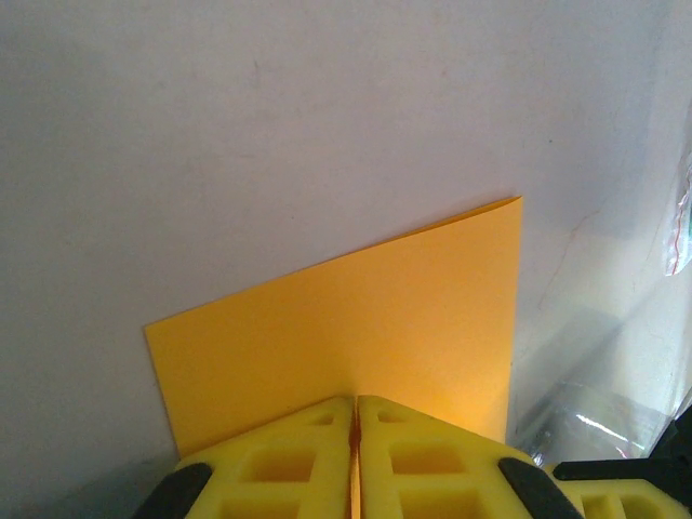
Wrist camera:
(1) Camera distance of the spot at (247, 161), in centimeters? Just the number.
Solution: 6.5
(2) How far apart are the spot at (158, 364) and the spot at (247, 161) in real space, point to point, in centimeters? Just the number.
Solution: 3.3
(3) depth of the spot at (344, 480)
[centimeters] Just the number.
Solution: 6.0
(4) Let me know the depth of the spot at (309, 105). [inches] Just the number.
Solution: 2.7
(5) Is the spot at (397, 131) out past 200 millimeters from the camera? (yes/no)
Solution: no
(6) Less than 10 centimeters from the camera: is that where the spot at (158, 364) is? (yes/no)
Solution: yes
